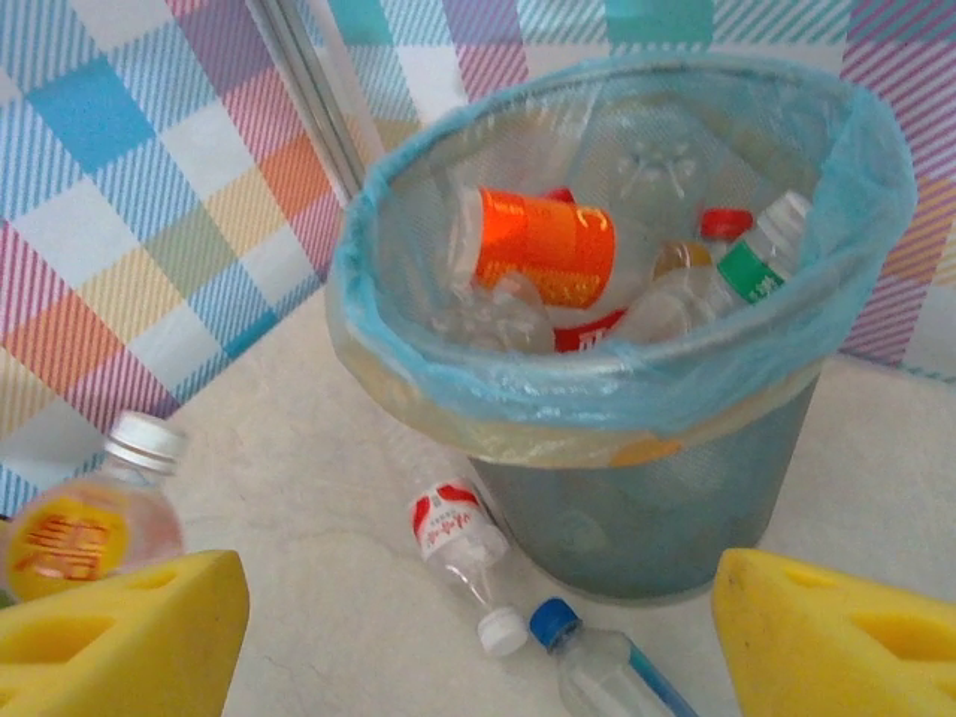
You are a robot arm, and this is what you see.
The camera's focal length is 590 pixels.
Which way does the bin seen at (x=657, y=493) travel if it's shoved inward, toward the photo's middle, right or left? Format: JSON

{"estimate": "left"}

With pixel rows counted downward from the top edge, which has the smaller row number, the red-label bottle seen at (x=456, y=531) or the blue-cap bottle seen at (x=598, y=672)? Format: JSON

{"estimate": "the red-label bottle"}

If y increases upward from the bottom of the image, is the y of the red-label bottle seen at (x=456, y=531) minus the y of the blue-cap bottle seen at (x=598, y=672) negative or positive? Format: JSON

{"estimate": "positive"}

